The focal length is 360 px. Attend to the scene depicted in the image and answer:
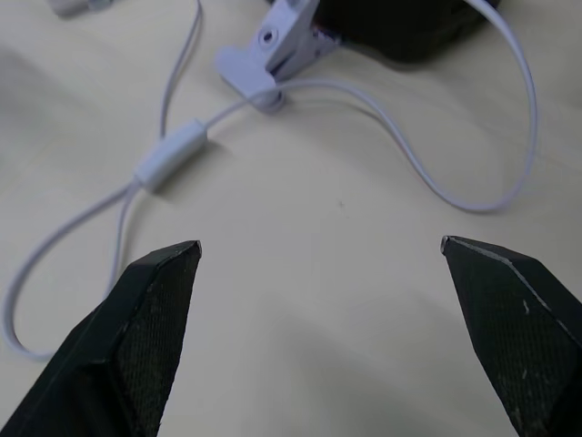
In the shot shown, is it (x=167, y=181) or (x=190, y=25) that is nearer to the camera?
(x=167, y=181)

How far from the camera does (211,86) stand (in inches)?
11.71

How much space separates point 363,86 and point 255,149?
10.2cm

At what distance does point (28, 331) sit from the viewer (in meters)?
0.21

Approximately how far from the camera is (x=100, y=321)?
0.06 m

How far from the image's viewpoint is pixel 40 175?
26.4 cm

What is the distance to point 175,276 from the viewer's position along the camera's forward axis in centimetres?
8.3

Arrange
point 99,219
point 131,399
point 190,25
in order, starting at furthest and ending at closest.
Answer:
point 190,25 → point 99,219 → point 131,399

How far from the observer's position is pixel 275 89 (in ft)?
0.88

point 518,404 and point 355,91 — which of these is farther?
point 355,91

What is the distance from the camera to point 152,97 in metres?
0.30

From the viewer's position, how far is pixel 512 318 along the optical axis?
0.232ft

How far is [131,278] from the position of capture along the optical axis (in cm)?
7.2

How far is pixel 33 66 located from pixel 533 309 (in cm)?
42.0

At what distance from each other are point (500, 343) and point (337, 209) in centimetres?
15.6

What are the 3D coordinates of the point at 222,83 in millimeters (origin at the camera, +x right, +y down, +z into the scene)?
(-53, -112, 299)

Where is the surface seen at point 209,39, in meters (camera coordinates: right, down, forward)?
(-0.071, -0.165, 0.331)

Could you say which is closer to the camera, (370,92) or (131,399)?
(131,399)

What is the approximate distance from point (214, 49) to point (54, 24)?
184mm

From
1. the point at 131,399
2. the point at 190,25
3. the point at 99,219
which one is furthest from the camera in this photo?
the point at 190,25

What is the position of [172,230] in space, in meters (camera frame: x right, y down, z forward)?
(-0.073, 0.008, 0.232)

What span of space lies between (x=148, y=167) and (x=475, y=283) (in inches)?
8.04

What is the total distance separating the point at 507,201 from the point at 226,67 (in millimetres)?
223
